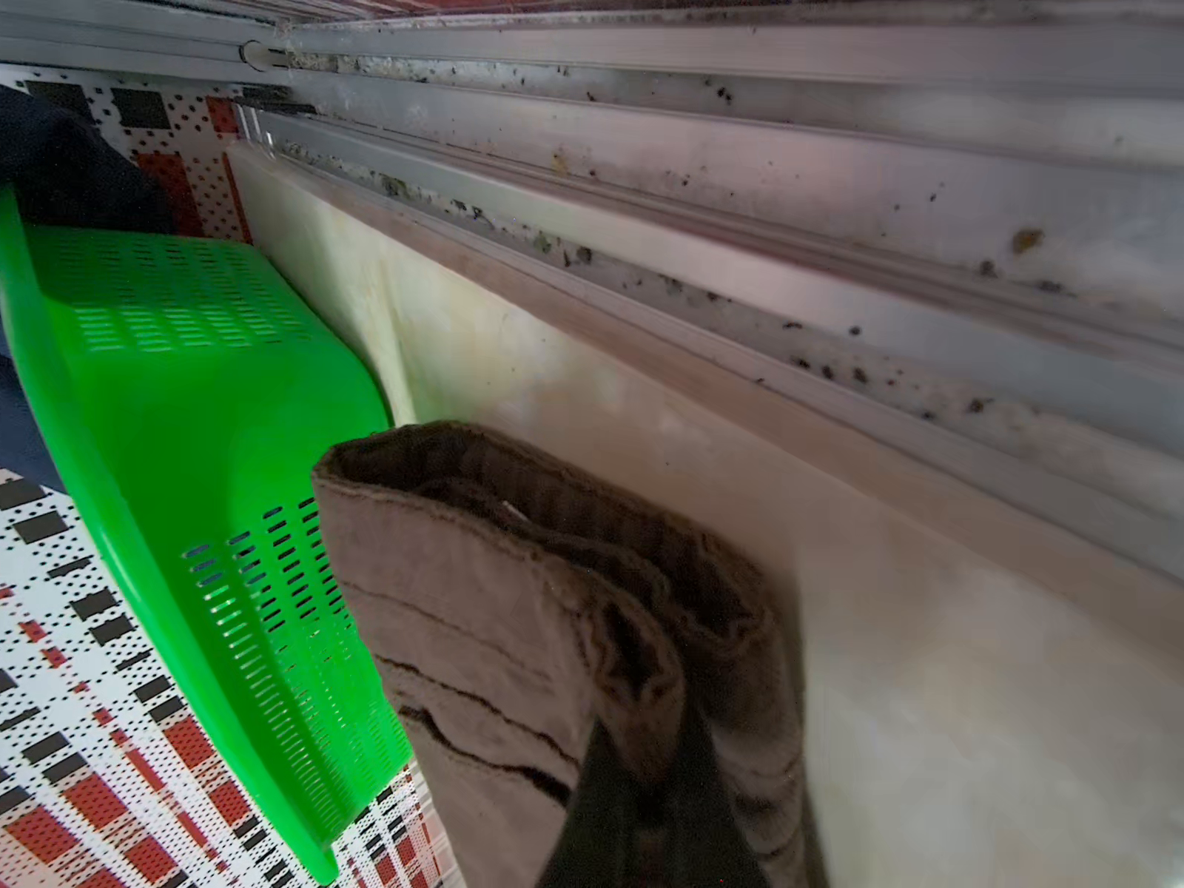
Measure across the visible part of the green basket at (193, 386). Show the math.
Actual size ≈ 34.2 cm
Edges: (111, 232), (398, 771)
Apparent size = √((398 − 111)² + (771 − 232)²) = 611 px
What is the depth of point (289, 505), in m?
0.203
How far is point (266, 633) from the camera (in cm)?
21.6
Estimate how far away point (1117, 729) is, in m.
0.064
